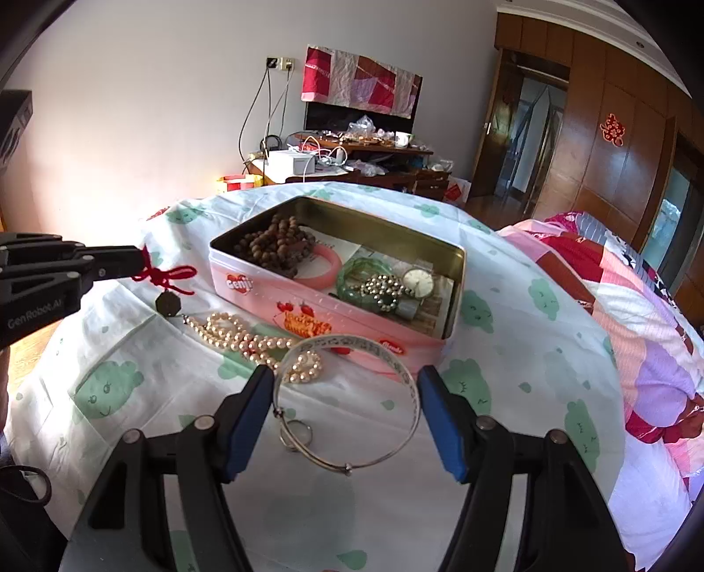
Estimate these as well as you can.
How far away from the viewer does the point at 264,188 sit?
Estimated at 0.401 metres.
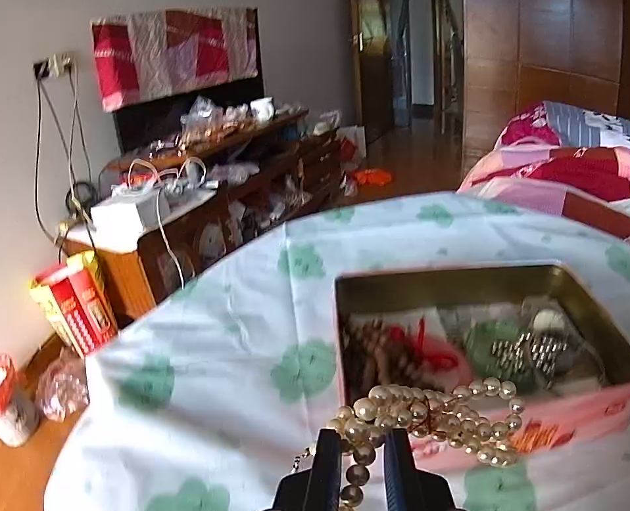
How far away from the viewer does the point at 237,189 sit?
Estimated at 1.506 metres.
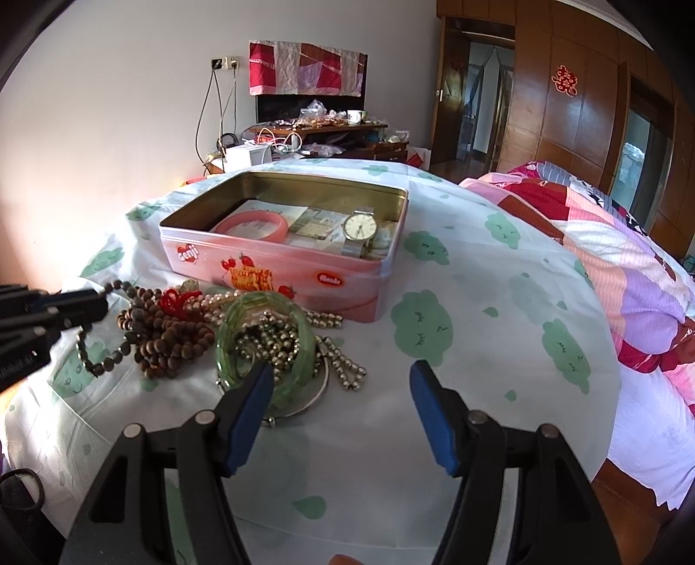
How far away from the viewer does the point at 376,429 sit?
Estimated at 0.117 metres.
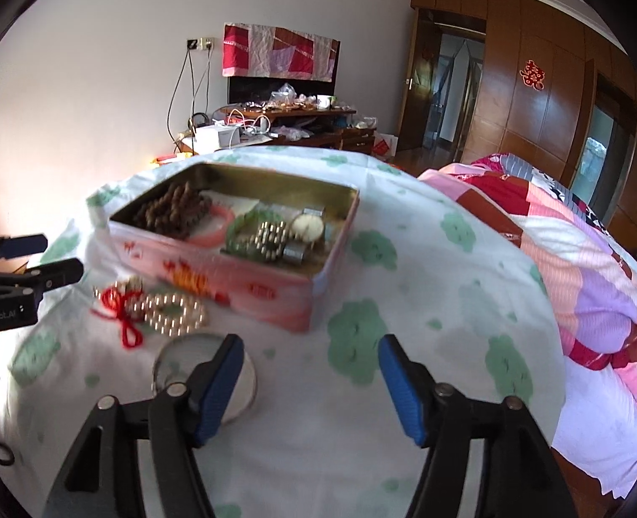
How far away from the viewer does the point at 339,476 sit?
Estimated at 0.089 metres.
